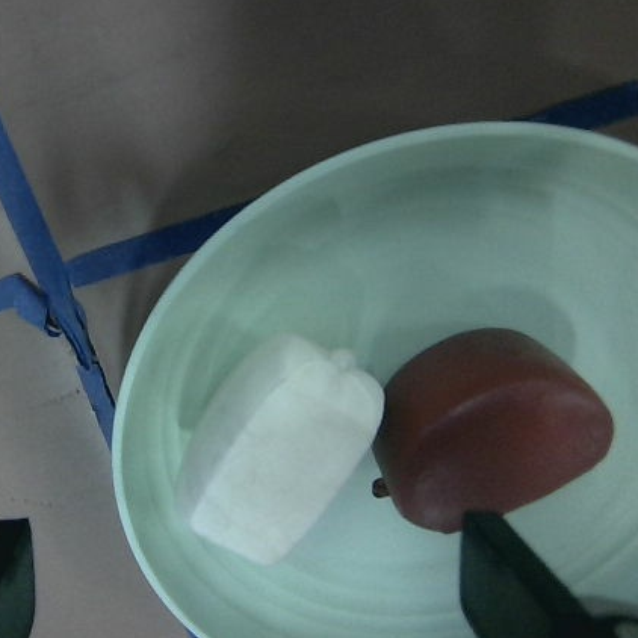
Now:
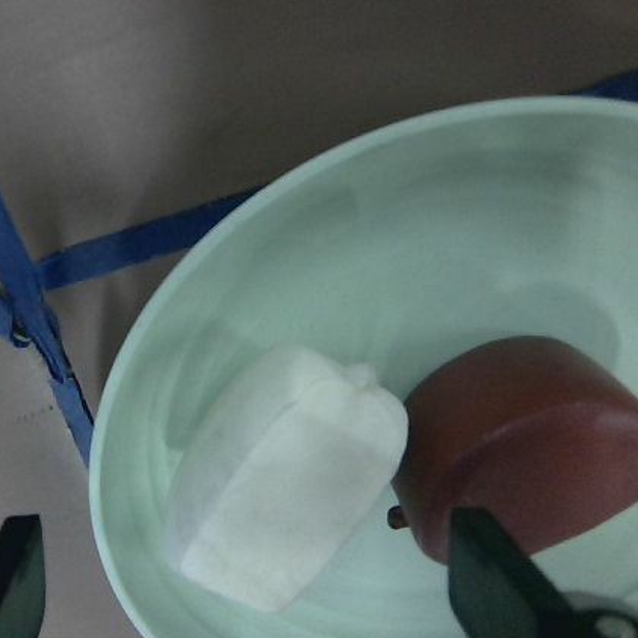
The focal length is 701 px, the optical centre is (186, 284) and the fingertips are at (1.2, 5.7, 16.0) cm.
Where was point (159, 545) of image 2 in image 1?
[172, 514]
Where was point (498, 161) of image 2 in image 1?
[466, 176]
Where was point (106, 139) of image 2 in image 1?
[129, 157]
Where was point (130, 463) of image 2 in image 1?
[147, 440]
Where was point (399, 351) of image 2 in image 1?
[381, 341]
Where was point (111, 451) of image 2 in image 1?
[130, 429]
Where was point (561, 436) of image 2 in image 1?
[515, 410]
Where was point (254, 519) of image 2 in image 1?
[252, 481]
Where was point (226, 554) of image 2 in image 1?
[228, 511]
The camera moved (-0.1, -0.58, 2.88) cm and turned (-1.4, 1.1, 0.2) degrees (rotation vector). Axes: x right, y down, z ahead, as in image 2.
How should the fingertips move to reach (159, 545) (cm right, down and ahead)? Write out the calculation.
Match in image 1: (172, 514)
Lens distortion: small
With the camera's turn undone = (172, 514) rotated by (1.4, -1.1, -0.2) degrees = (159, 495)
Shift in y = 495 − 545 = -50 px
Pixels from centre = 495 − 284 = 211 px
Depth = (focal length × move down − pixels from centre × move ahead) ÷ shift = (701 × (-0.58) − 211 × 2.88) ÷ (-50) = (-406.58 − 607.68) ÷ (-50) = -1014.26 ÷ (-50) = 20.3 cm
Right of the camera = (x − centre x) × depth ÷ focal length = (159 − 186) × 20.3 ÷ 701 = -0.8 cm
Down from the camera = (y − centre y) × depth ÷ focal length = (545 − 284) × 20.3 ÷ 701 = 7.6 cm
From the fingertips = (right, down, depth) − fingertips = (-0.8, 7.6, 20.3) − (1.2, 5.7, 16.0) = (-2.0, 1.9, 4.3) cm
If I closed now, would that point be between the fingertips? no
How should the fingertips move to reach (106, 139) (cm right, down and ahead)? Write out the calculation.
Match in image 1: (129, 157)
Lens distortion: small
With the camera's turn undone = (129, 157) rotated by (1.4, -1.1, -0.2) degrees = (115, 139)
Shift in x = 115 − 106 = 9 px, too small to triangulate
Estimated depth ≈ 16.8 cm
Right of the camera = (x − centre x) × depth ÷ focal length = (106 − 186) × 16.8 ÷ 701 = -1.9 cm
Down from the camera = (y − centre y) × depth ÷ focal length = (139 − 284) × 16.8 ÷ 701 = -3.5 cm
From the fingertips = (right, down, depth) − fingertips = (-1.9, -3.5, 16.8) − (1.2, 5.7, 16.0) = (-3.1, -9.2, 0.8) cm
If I closed now, would that point be between the fingertips? no
